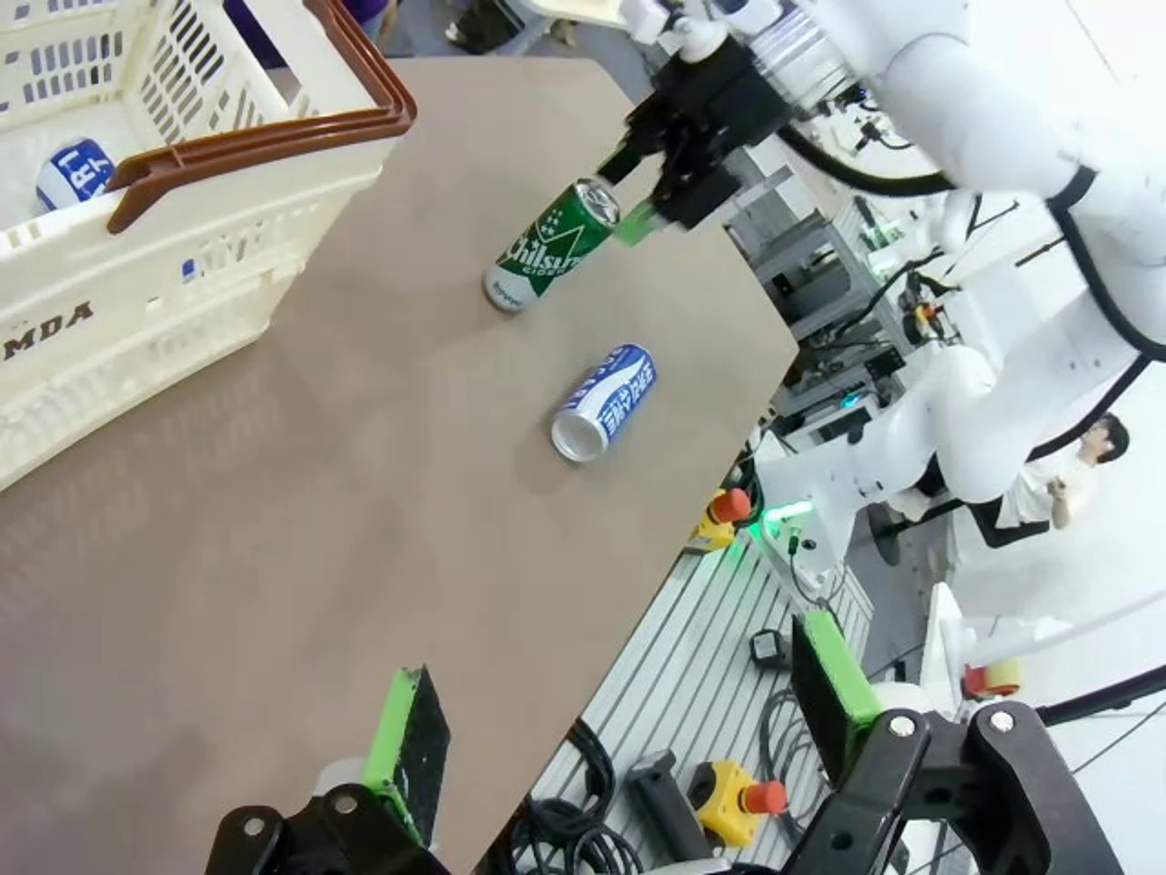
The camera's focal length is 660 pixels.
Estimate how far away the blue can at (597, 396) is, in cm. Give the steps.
Physical size ≈ 4.8 cm
Edges: (581, 384), (625, 419)
Size in pixels = √((625 − 581)² + (419 − 384)²) = 56 px
Depth = focal length × physical size ÷ size in pixels = 660 × 4.8 ÷ 56 = 56.6 cm
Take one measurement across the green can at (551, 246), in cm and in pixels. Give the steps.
Physical size ≈ 4.8 cm
Edges: (530, 225), (573, 268)
Size in pixels = √((573 − 530)² + (268 − 225)²) = 61 px
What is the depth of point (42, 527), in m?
0.254
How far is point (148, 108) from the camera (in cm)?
34.1
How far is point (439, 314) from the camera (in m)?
0.502
